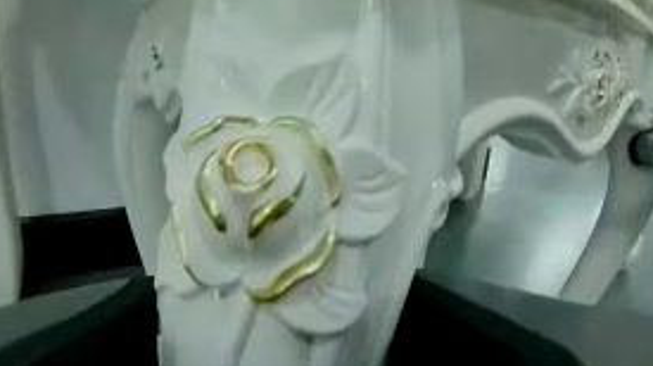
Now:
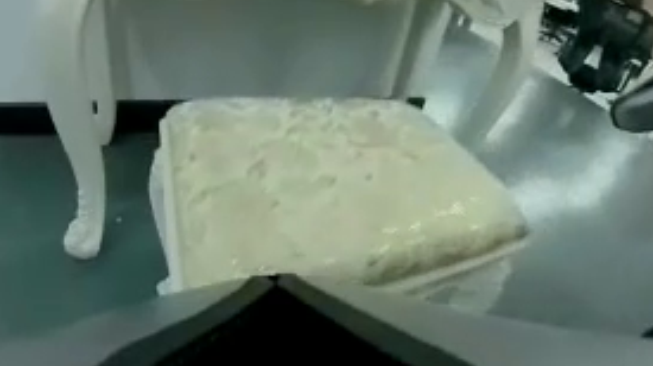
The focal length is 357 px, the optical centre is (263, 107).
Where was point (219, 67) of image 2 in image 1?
hidden
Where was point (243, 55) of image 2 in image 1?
hidden
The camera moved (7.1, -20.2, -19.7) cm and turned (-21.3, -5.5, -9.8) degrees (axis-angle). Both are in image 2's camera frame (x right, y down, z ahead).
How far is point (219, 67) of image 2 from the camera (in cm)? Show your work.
In image 1: hidden, so can't triangulate
Depth by eye ≈ 103.2 cm
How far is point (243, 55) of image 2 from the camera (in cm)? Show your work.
In image 1: hidden, so can't triangulate
Depth by eye ≈ 103.3 cm
